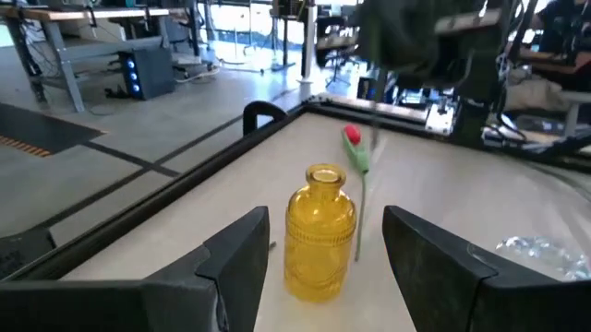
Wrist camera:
Would the hand remain short of the yellow vase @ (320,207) following a 20 centimetres forward move along its axis? nope
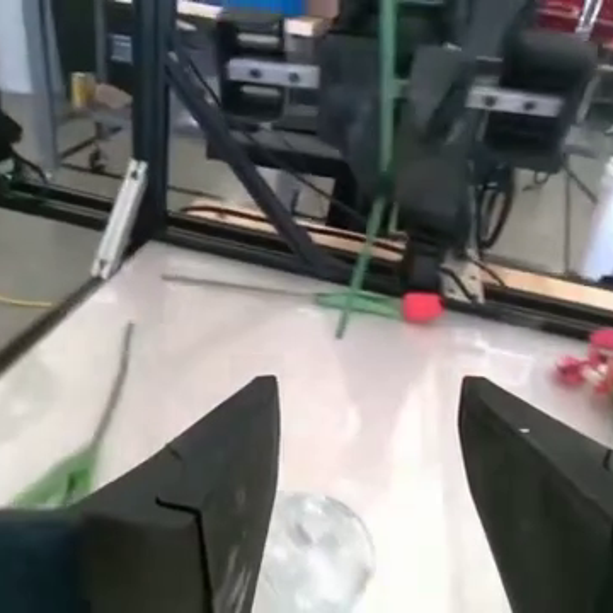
Would the hand remain short of the green stalk @ (385,171) following a 10 centimetres forward move along its axis? yep
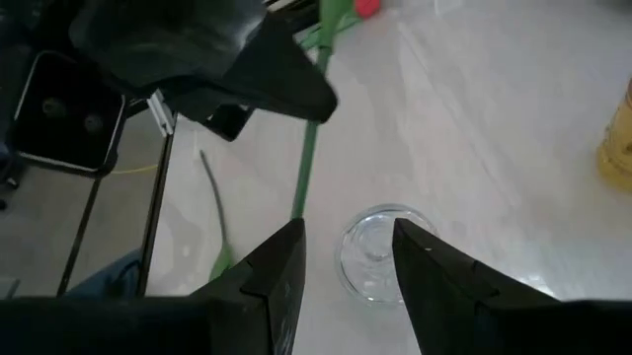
Would the hand remain short of the yellow vase following a 7.9 centimetres forward move along its axis? yep
